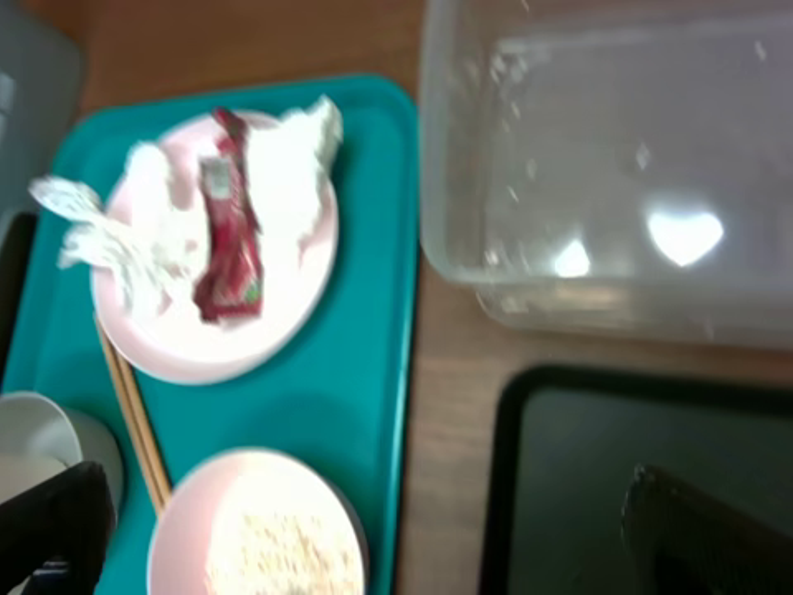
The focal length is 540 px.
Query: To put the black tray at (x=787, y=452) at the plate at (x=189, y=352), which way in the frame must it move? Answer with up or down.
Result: up
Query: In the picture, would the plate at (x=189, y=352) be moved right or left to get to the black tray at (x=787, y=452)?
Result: right
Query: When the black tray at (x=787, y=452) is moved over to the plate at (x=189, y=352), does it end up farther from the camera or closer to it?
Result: farther
